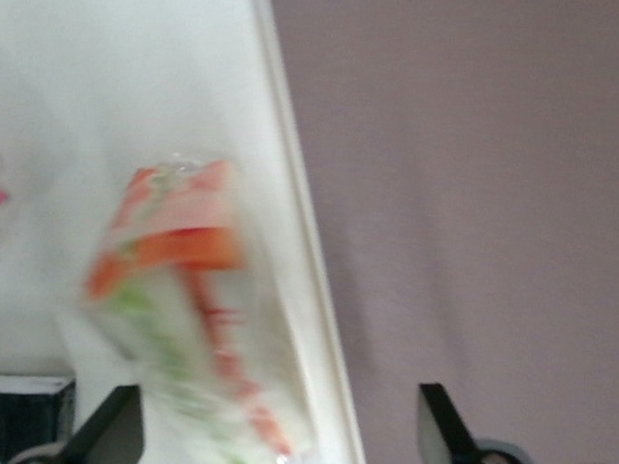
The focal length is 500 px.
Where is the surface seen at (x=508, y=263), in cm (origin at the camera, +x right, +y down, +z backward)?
(10.3, 1.6, -25.7)

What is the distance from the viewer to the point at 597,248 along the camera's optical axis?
0.26 metres

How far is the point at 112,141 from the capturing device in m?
0.24

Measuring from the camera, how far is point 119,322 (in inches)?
6.27

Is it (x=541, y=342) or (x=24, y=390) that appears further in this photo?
(x=541, y=342)

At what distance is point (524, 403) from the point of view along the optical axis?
0.850 feet

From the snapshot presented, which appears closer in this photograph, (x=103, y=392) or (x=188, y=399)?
(x=188, y=399)

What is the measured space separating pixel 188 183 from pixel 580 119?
0.21m

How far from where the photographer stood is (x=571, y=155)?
0.26 meters

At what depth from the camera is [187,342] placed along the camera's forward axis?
170 millimetres

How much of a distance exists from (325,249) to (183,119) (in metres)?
0.09

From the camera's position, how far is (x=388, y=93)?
0.820 feet

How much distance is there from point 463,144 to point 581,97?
0.07 meters

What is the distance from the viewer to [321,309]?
0.25m

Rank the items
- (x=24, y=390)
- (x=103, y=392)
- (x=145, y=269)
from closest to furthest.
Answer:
(x=145, y=269)
(x=24, y=390)
(x=103, y=392)

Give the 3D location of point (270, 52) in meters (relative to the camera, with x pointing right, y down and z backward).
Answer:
(-0.019, -0.088, -0.244)

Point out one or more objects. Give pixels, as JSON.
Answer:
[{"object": "clear-wrapped triangular sandwich", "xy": [197, 323]}]

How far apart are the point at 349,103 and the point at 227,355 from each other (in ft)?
0.45
